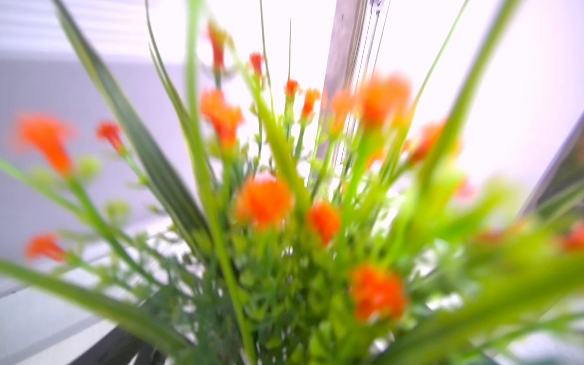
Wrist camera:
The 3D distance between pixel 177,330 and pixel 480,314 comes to 10 centimeters.
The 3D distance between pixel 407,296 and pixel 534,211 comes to 49 centimeters.
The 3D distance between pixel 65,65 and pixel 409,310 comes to 34 centimeters.
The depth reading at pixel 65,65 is 21 centimeters.
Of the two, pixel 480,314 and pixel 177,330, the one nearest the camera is pixel 480,314.
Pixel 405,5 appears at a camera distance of 45 centimeters.
